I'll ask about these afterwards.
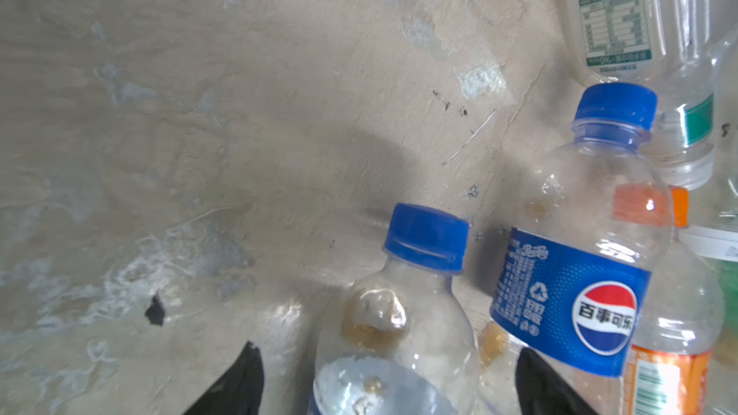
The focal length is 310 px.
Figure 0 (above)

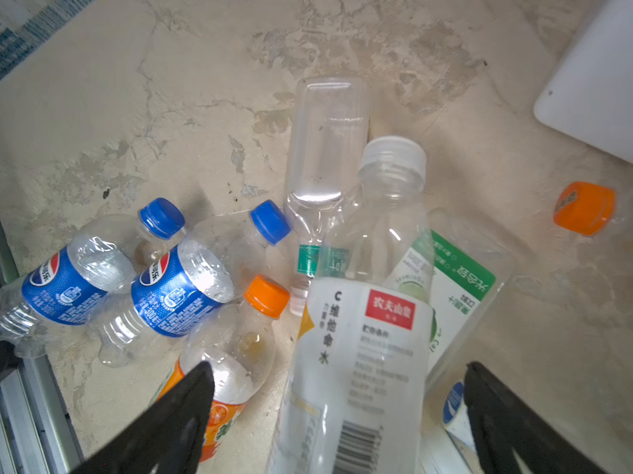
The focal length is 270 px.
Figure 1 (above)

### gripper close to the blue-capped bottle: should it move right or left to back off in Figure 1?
right

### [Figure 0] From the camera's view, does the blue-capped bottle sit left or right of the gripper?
right

